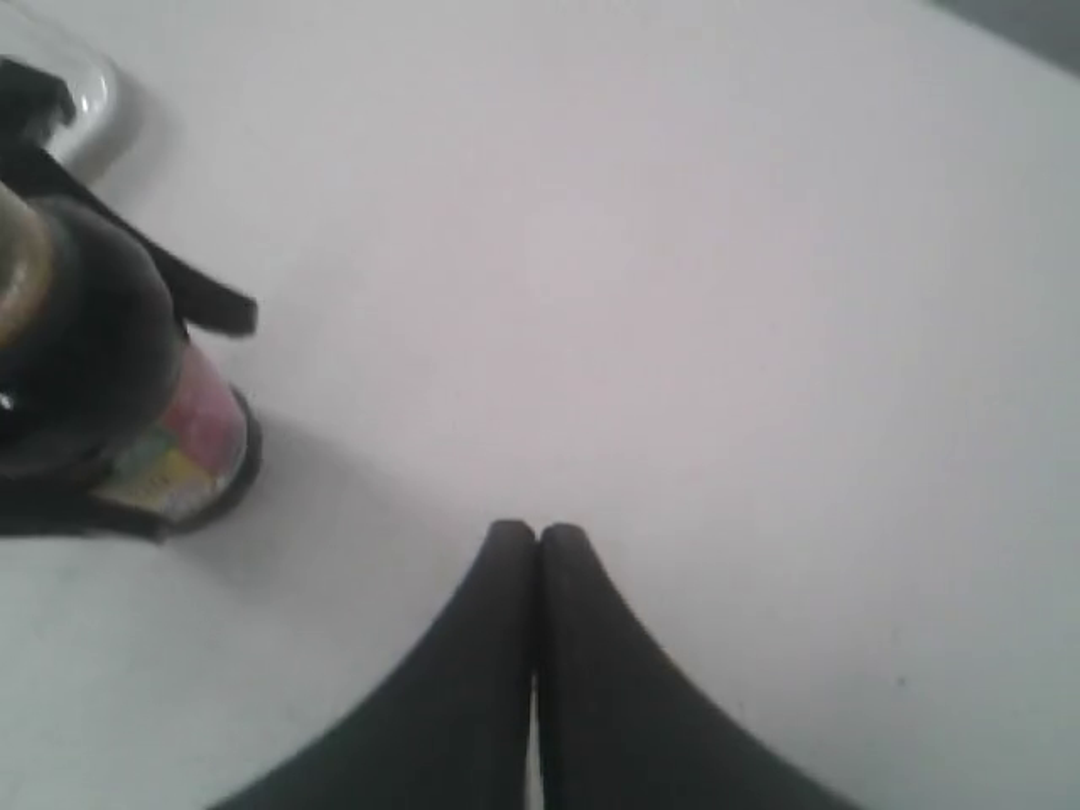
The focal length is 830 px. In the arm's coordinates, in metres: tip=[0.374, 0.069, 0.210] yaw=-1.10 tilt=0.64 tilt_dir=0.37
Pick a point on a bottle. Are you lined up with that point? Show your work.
Bottle: at (102, 388)
Spot straight below the gripper: (481, 602)
Gap right in the image ~ -0.086 m
Gap up in the image ~ 0.040 m
Image right, in the arm's axes = (cos(yaw), sin(yaw)) = (cos(-1.10), sin(-1.10)) = (0.454, -0.891)
Image up, in the arm's axes = (-sin(yaw), cos(yaw)) = (0.891, 0.454)
Move = gap right * image right + gap up * image up = -0.086 * (0.454, -0.891) + 0.040 * (0.891, 0.454) = (-0.003, 0.095) m
New position = tip + move = (0.374, 0.069) + (-0.003, 0.095) = (0.371, 0.164) m
Length of the move = sqrt((-0.003)**2 + 0.095**2) = 0.095 m
Lined up (within 0.02 m)? 0.095 >= 0.02, so no
